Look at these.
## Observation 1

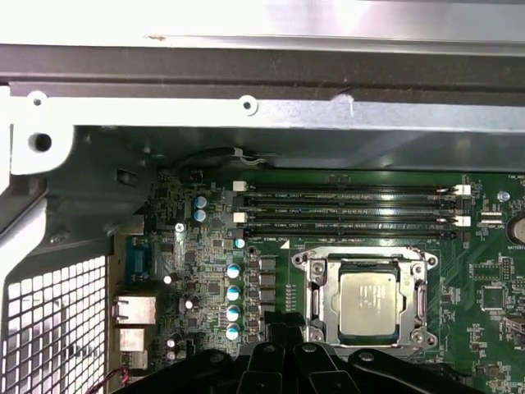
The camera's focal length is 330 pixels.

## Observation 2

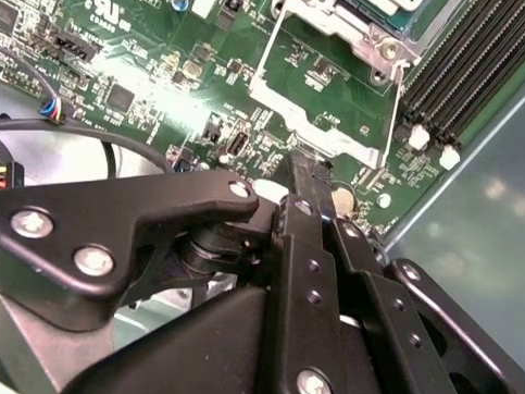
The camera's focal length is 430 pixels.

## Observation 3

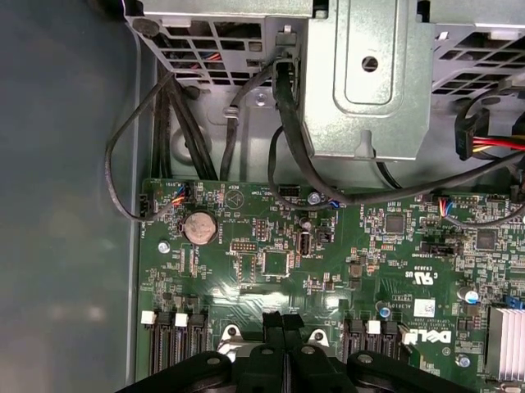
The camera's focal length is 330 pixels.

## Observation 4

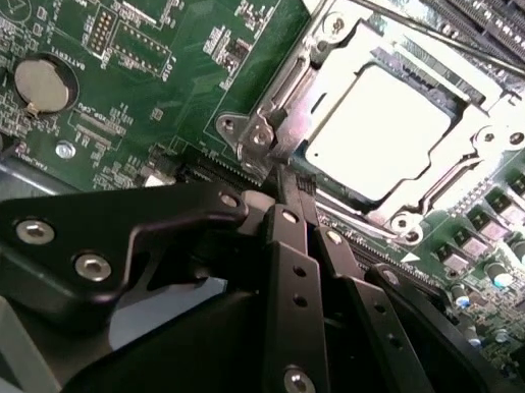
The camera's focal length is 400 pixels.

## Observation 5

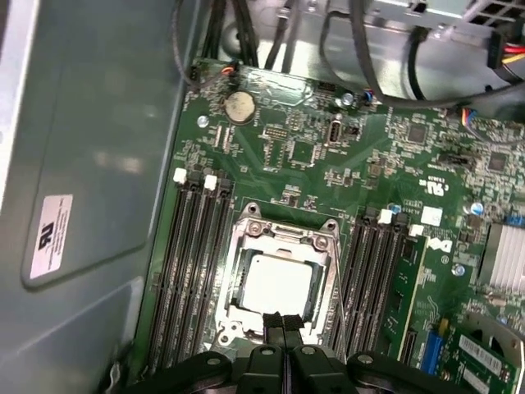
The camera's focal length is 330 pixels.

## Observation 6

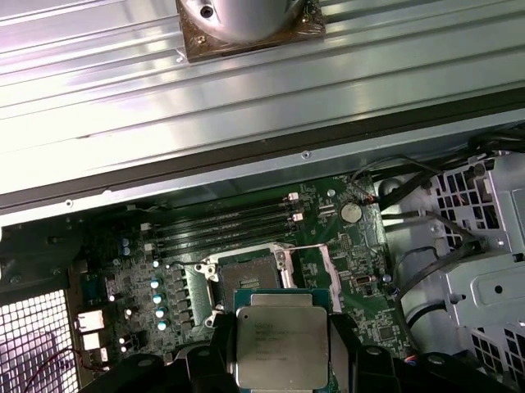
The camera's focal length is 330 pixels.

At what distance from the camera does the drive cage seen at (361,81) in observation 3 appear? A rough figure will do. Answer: 12 cm.
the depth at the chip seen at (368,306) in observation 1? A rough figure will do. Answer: 22 cm.
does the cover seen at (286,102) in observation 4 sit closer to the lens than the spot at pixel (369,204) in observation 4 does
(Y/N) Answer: Y.
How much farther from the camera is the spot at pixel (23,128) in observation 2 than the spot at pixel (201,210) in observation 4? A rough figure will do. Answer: 10 cm.
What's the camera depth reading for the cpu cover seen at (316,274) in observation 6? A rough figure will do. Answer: 32 cm.
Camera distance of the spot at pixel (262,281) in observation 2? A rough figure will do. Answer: 10 cm.
